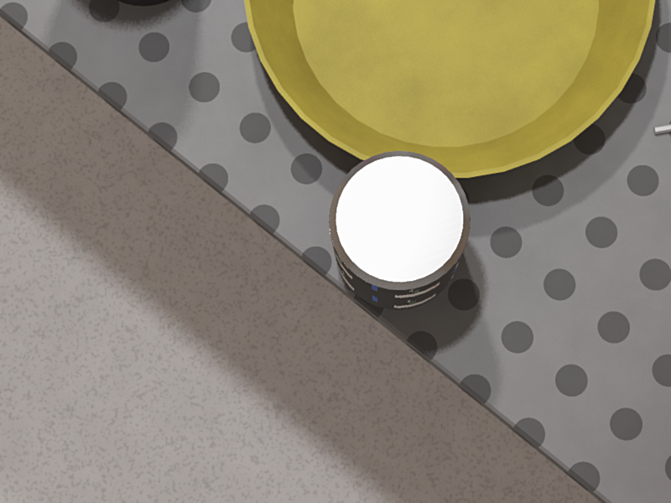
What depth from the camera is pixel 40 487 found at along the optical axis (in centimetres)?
167.1

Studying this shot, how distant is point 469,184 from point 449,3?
4.41 inches

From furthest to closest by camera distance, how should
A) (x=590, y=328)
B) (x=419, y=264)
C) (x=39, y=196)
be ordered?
(x=39, y=196)
(x=590, y=328)
(x=419, y=264)

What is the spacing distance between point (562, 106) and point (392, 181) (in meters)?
0.155

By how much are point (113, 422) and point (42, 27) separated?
0.866 metres

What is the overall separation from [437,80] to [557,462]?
0.238 m

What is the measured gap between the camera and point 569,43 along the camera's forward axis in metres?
0.869

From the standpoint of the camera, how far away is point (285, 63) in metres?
0.849

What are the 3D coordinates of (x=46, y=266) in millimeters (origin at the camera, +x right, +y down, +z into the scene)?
(-343, 17, 1707)

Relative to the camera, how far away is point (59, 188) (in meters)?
1.720

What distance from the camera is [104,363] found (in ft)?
5.540

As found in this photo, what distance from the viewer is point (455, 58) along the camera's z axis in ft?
2.855

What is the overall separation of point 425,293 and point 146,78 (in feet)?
0.742

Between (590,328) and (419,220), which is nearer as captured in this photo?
(419,220)

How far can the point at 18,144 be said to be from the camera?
68.07 inches

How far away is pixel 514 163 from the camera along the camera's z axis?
32.23 inches

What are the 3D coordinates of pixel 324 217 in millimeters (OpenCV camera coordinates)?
(-7, -20, 863)

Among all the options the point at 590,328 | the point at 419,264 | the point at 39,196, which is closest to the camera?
the point at 419,264

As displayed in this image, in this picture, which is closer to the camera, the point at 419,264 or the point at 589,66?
the point at 419,264

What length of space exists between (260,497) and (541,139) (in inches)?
36.28

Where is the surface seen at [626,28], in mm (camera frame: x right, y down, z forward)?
(171, -131, 843)

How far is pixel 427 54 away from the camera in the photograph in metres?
0.871

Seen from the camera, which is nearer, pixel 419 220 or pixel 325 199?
pixel 419 220
